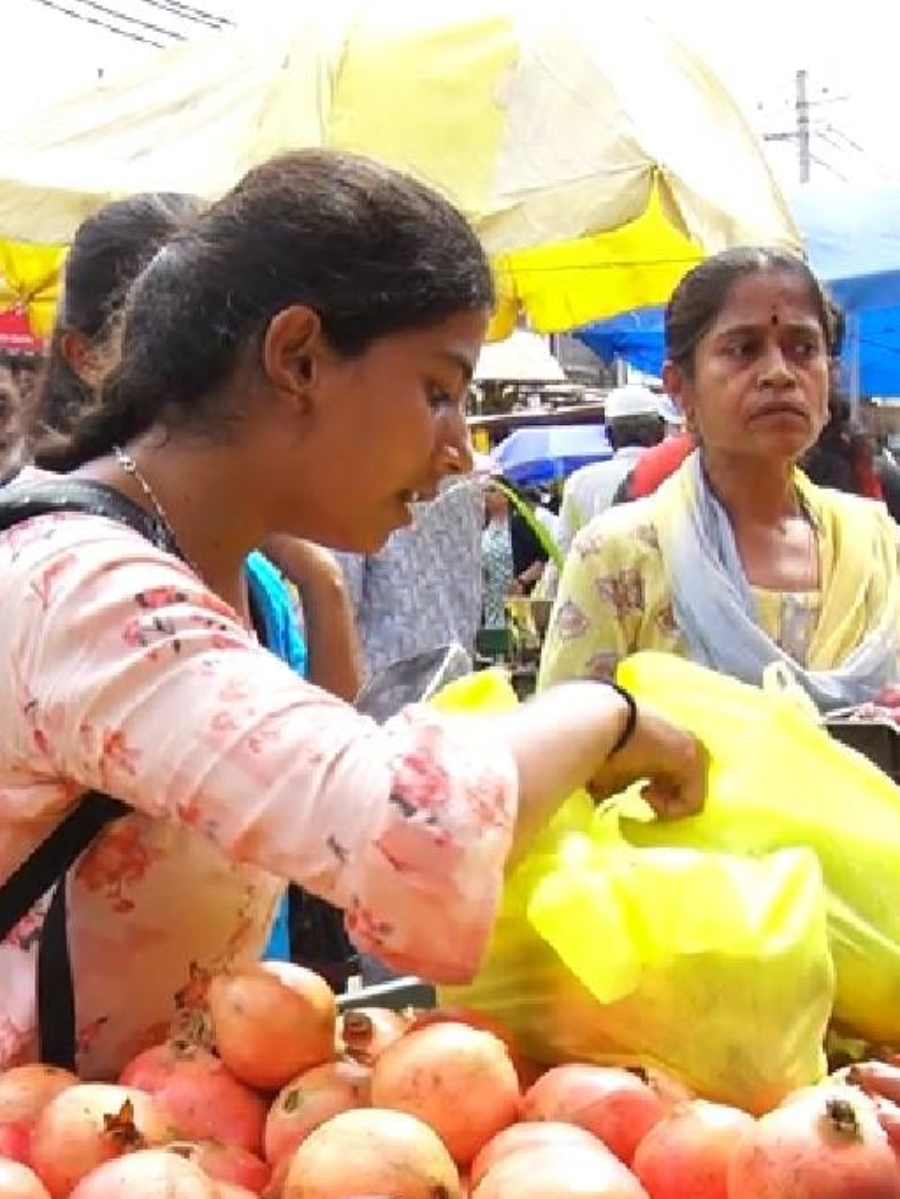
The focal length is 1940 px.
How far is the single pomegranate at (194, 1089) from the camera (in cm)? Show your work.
Endpoints: (143, 1052), (259, 1150)
True size ≈ 13.0 cm
Size in the image = √((259 - 143)² + (1150 - 1052)²) = 152 px
Depth = focal length · true size / size in the image = 1940 · 13.0 / 152 = 165.9 cm
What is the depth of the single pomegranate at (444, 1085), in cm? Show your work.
Endpoints: (393, 1042), (512, 1123)
True size ≈ 11.9 cm
Size in the image = √((512 - 393)² + (1123 - 1042)²) = 144 px
Depth = focal length · true size / size in the image = 1940 · 11.9 / 144 = 160.3 cm
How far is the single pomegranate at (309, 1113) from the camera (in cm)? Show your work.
Endpoints: (262, 1147), (368, 1068)
True size ≈ 11.0 cm
Size in the image = √((368 - 262)² + (1147 - 1068)²) = 132 px
Depth = focal length · true size / size in the image = 1940 · 11.0 / 132 = 161.7 cm
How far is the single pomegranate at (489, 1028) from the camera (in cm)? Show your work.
Endpoints: (420, 1013), (540, 1072)
True size ≈ 12.3 cm
Size in the image = √((540 - 420)² + (1072 - 1013)²) = 134 px
Depth = focal length · true size / size in the image = 1940 · 12.3 / 134 = 178.1 cm
